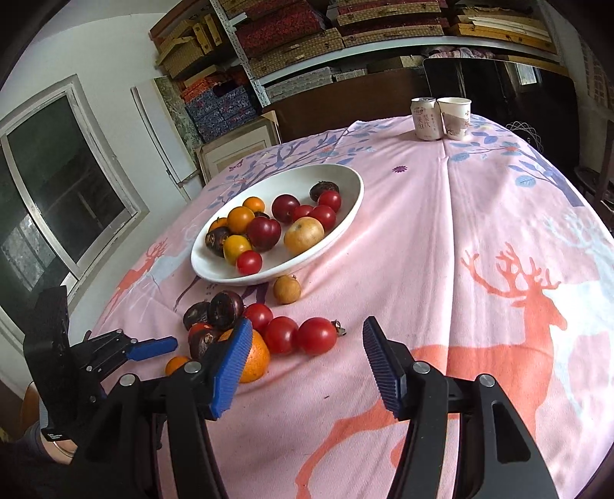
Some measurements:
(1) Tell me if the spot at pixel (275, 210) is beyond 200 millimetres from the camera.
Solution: Yes
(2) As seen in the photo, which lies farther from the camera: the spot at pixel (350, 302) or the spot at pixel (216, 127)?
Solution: The spot at pixel (216, 127)
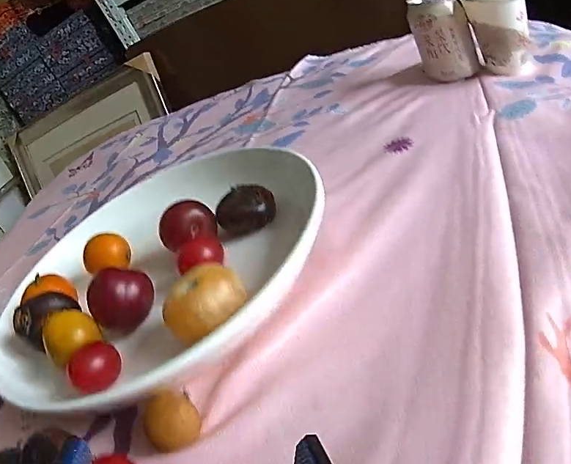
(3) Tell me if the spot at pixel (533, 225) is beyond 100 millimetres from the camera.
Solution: Yes
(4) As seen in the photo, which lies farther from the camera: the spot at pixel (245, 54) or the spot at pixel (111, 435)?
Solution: The spot at pixel (245, 54)
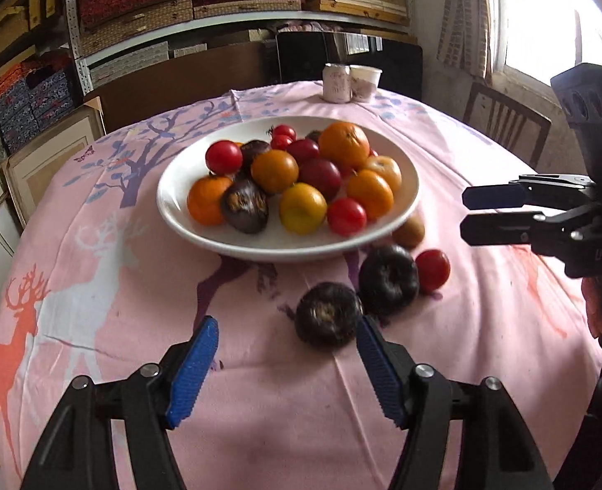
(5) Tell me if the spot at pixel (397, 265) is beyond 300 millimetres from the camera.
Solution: No
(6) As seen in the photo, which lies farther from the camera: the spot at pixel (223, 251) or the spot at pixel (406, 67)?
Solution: The spot at pixel (406, 67)
